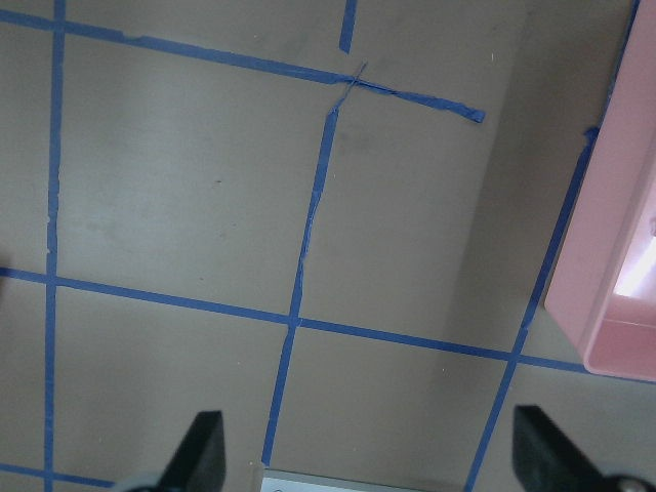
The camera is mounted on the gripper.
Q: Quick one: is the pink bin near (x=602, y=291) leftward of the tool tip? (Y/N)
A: N
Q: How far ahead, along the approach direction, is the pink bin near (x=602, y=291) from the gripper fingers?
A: Around 22.2 cm
